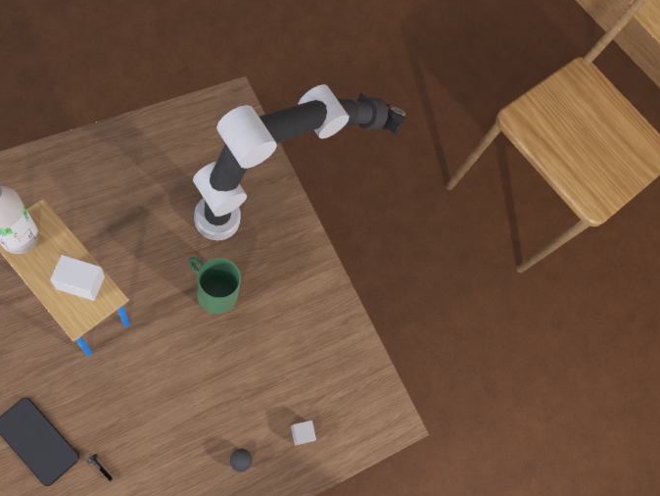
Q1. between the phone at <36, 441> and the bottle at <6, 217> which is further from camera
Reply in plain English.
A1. Farther: the phone

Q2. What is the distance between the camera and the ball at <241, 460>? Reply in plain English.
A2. The ball at <241, 460> sits about 116.0 centimetres away.

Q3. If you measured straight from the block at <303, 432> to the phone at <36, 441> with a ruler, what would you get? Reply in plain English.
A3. The distance is about 46.1 centimetres.

